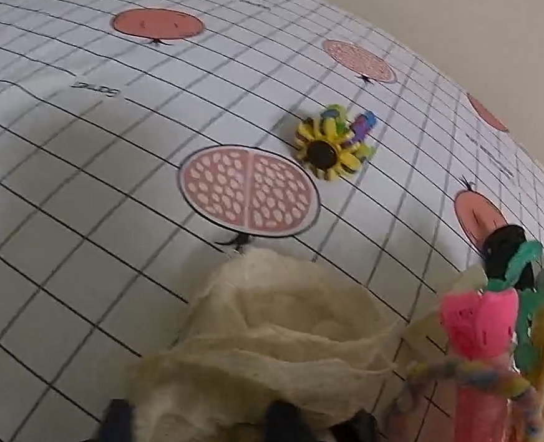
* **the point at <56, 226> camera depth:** 15 centimetres.
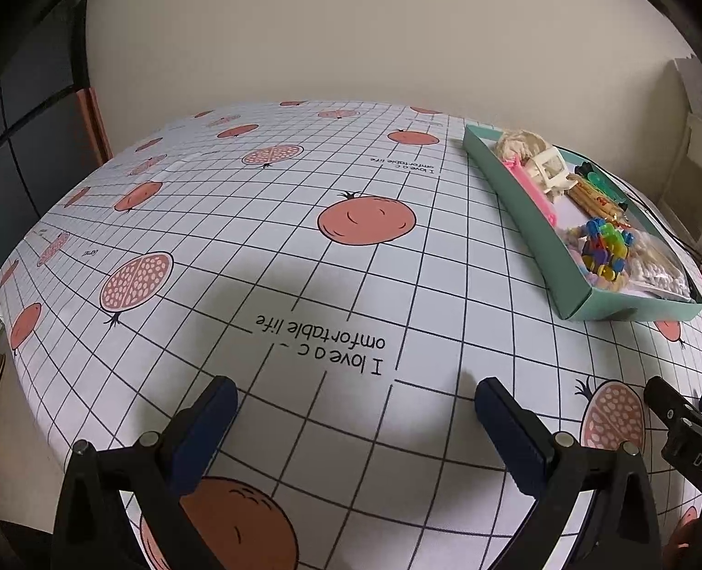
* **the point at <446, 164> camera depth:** 27 centimetres.
